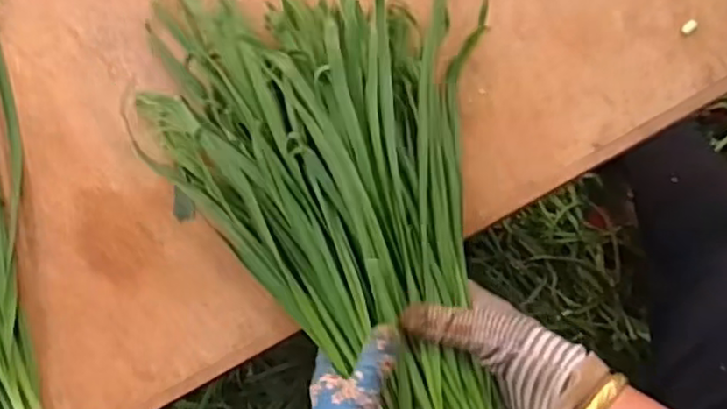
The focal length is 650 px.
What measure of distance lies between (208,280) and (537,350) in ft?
0.859

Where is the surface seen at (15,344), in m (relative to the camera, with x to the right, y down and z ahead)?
(-0.284, 0.114, 0.507)

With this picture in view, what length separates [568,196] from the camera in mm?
887

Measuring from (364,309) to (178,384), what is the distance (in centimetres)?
17.1

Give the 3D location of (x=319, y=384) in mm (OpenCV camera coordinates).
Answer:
(-32, 129, 456)

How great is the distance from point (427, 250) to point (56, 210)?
1.063 feet

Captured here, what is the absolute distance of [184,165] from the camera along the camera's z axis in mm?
518

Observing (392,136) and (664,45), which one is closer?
(392,136)

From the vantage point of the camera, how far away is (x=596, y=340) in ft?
2.332

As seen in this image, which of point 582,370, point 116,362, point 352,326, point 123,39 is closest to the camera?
point 582,370

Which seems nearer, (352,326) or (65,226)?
(352,326)

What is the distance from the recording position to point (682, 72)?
1.743 ft

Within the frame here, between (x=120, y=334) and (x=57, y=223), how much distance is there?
116 millimetres

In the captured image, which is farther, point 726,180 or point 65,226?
point 726,180

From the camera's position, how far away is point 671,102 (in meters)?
0.527

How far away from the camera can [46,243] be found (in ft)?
1.803

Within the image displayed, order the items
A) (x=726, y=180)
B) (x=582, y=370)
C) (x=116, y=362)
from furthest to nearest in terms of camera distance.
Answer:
1. (x=726, y=180)
2. (x=116, y=362)
3. (x=582, y=370)

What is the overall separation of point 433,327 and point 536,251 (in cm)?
41.0

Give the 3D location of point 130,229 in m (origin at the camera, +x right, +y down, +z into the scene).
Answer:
(-0.198, 0.022, 0.541)

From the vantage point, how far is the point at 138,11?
1.963 feet

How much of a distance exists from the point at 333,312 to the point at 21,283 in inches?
11.03

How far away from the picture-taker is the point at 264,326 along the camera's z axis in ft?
1.659

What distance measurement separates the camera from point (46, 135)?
22.47 inches
